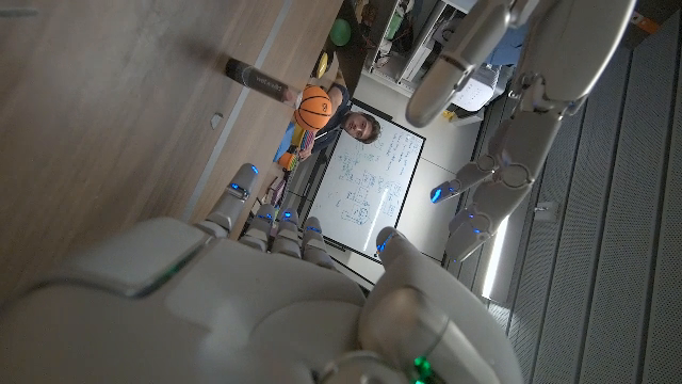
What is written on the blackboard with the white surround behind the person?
The board behind the person is actually a whiteboard with a dark frame, and its handwriting is too small to read clearly.

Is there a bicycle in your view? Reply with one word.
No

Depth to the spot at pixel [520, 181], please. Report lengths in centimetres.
13.2 cm.

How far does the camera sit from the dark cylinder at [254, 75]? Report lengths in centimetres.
23.1 cm.

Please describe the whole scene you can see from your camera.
The view is tilted sideways and shows pale robotic hands with small blue and green lights in the foreground, beside a wooden surface. An orange ball with black lines and a dark cylinder are near a person, with a whiteboard covered in writing behind. Grey panelling and a bright strip of light are on the right.

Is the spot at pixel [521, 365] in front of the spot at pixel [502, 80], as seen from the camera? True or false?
True.

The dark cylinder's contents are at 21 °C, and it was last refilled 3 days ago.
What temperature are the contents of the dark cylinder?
The contents of the dark cylinder are at 21 °C.

